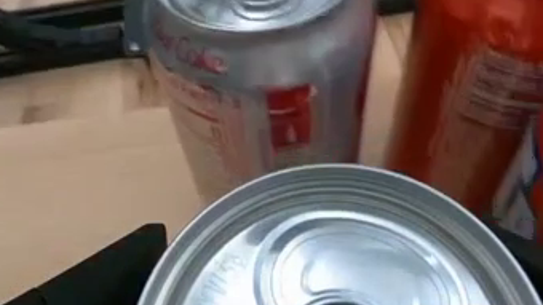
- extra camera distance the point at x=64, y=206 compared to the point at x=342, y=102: 9.3 cm
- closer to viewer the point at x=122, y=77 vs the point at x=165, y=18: the point at x=165, y=18
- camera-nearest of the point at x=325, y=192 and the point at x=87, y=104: the point at x=325, y=192
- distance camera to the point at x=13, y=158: 26.4 cm
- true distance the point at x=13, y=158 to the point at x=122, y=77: 23.2 cm
